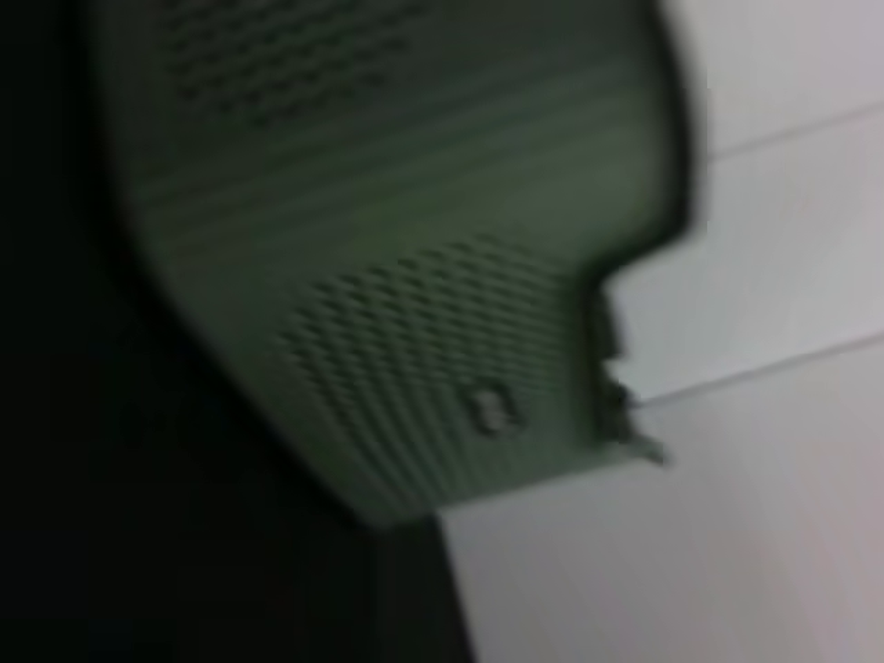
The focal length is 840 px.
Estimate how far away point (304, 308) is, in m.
0.313
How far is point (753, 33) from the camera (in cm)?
59.3
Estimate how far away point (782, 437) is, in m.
0.967
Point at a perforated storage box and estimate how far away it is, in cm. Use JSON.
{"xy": [402, 318], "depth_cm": 32.8}
